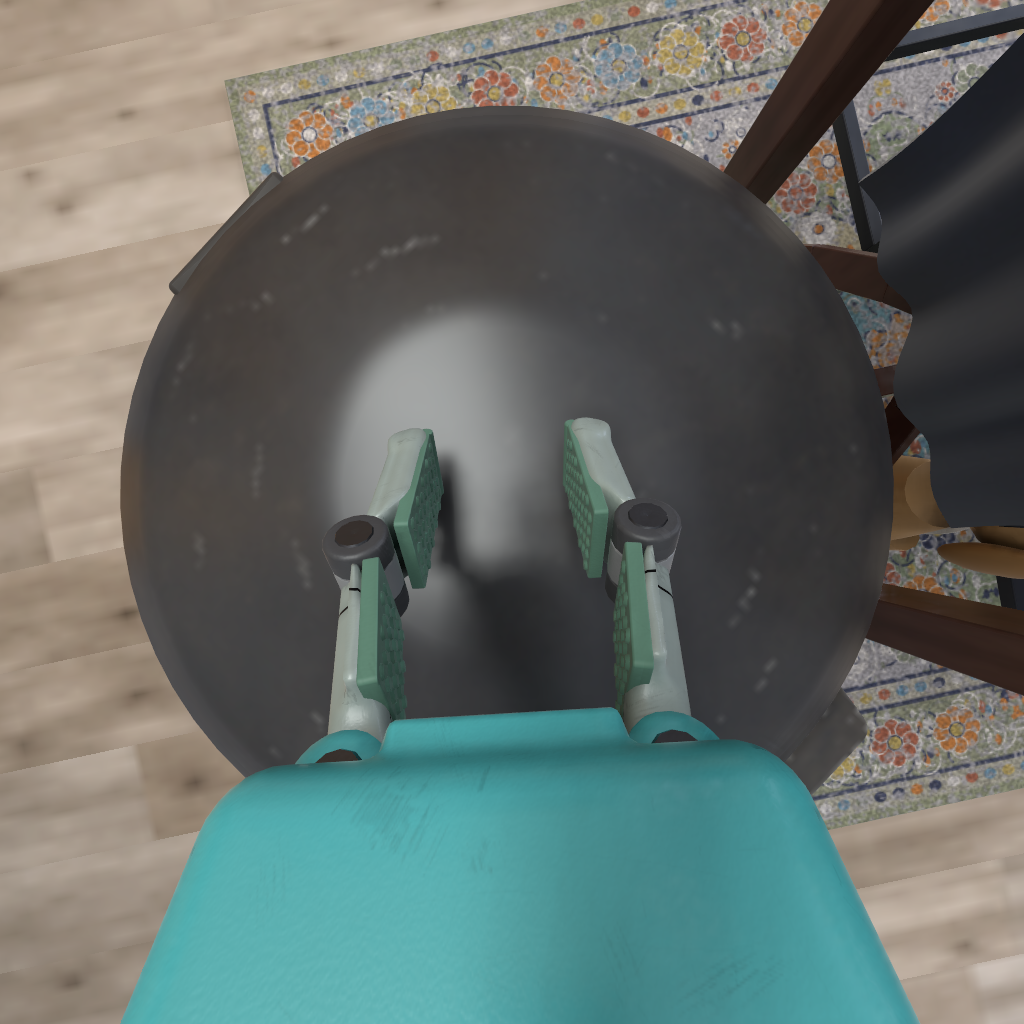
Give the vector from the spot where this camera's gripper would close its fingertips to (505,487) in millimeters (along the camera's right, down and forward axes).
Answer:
(1, 0, 30)

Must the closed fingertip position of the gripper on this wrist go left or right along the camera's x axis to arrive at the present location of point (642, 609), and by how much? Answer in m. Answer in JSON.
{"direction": "right", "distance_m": 0.027}

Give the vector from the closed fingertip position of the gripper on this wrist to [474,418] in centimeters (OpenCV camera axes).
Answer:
(-1.1, -2.5, 3.0)

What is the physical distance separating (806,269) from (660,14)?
1031 millimetres

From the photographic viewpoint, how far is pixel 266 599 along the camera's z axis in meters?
0.174

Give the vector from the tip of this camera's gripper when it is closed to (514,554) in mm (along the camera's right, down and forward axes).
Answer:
(4, 24, 30)

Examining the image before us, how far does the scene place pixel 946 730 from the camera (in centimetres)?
82.5

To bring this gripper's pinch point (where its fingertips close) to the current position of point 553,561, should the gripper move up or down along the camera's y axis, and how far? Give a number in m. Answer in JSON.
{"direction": "down", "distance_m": 0.027}

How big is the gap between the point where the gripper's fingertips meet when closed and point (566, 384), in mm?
54

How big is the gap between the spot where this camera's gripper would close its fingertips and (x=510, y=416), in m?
0.040

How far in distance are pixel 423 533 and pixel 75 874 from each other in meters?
1.247

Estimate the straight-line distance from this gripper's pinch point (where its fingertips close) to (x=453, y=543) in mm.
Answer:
41

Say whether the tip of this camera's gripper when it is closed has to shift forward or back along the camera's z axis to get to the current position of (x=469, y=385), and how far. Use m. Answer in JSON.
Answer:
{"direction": "forward", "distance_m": 0.031}

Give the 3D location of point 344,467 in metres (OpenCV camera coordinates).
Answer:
(-0.062, -0.016, 0.168)

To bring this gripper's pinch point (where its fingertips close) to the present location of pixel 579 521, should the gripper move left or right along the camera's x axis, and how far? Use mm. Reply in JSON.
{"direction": "right", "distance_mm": 21}

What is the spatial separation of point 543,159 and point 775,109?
0.439m

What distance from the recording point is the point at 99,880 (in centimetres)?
83.5

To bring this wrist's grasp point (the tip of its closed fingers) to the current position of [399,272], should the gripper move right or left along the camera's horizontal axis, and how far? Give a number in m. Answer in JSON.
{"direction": "left", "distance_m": 0.040}

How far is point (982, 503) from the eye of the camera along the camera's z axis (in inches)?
10.80

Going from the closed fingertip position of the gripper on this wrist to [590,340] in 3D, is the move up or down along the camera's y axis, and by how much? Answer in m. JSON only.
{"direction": "up", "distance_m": 0.054}
